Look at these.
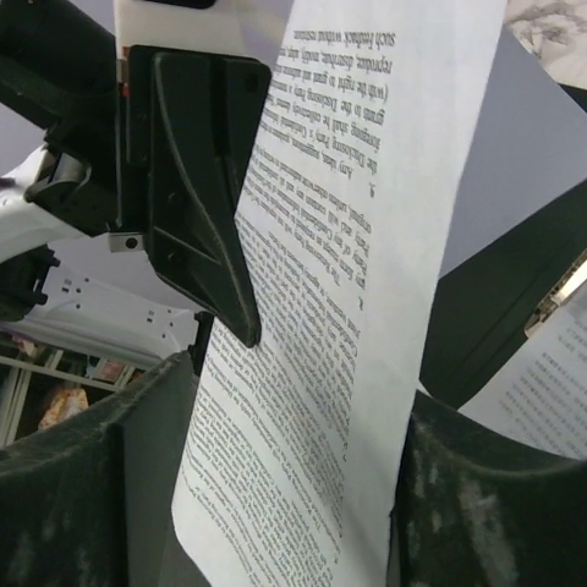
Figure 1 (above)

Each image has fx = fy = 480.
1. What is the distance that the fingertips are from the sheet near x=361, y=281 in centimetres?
4.5
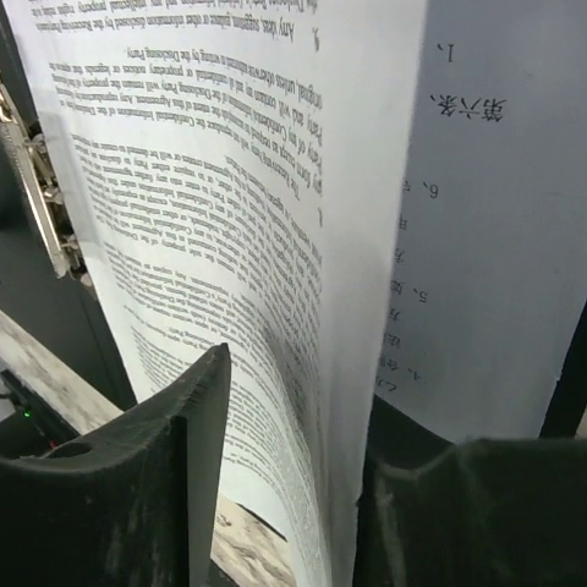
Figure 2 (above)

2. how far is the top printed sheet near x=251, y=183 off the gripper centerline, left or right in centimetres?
left: 0.5
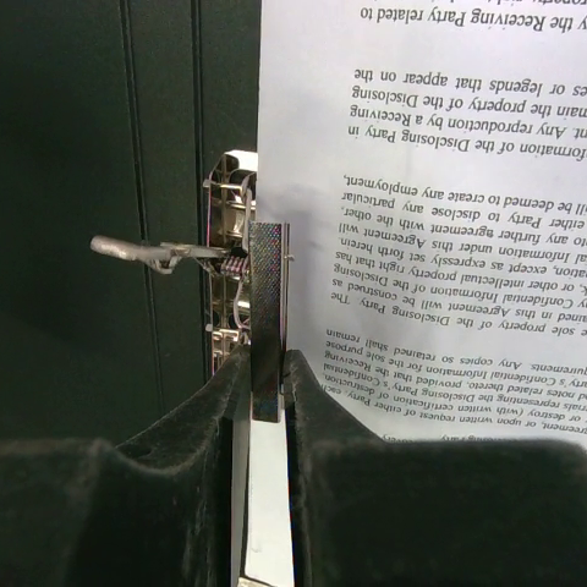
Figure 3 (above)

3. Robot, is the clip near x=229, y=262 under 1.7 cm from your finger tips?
No.
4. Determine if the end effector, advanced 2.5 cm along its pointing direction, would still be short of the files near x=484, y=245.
No.
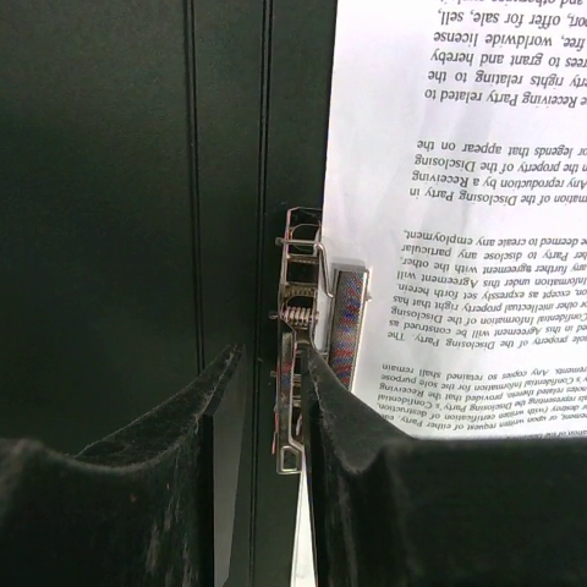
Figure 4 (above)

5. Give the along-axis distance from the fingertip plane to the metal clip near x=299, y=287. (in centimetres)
1.6
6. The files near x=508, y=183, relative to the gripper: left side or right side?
right
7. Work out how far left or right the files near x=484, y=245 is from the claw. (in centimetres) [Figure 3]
right: 5.7
